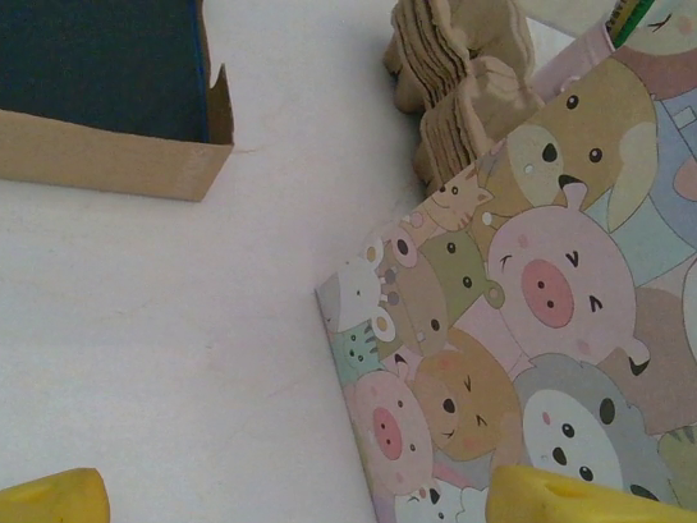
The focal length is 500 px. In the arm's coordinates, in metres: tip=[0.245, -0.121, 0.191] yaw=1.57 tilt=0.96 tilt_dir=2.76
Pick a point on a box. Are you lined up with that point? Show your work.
Box: pixel (53, 92)
Going straight down, the gripper lands at: (120, 513)
Offset right in the picture ~ -0.068 m
Offset up in the picture ~ 0.215 m
Picture right, in the arm's axes = (cos(yaw), sin(yaw)) = (cos(1.57), sin(1.57)) = (0.001, 1.000)
Picture up, in the arm's axes = (-sin(yaw), cos(yaw)) = (-1.000, 0.001)
Move = offset right * picture right + offset up * picture up = -0.068 * (0.001, 1.000) + 0.215 * (-1.000, 0.001) = (-0.215, -0.068) m
New position = tip + move = (0.245, -0.121) + (-0.215, -0.068) = (0.030, -0.189) m
Length of the move = sqrt((-0.215)**2 + (-0.068)**2) = 0.225 m
Lined up (within 0.02 m)? 0.225 >= 0.02, so no
